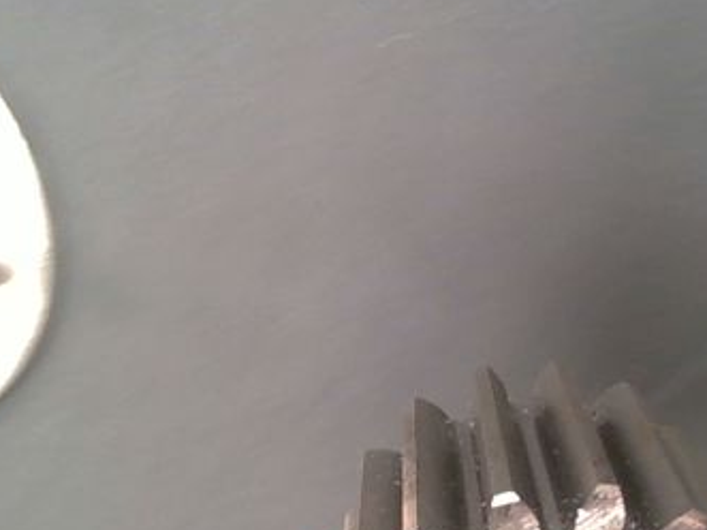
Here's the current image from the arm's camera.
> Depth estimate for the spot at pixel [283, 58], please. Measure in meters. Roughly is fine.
0.22 meters.
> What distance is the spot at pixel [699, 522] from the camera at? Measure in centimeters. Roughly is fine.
7 centimeters.
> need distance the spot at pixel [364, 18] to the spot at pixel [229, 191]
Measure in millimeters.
58 millimeters.
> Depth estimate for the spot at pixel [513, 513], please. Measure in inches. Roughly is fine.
3 inches.
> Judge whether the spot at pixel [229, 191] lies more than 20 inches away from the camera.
No.
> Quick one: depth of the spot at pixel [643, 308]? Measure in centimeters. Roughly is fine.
22 centimeters.
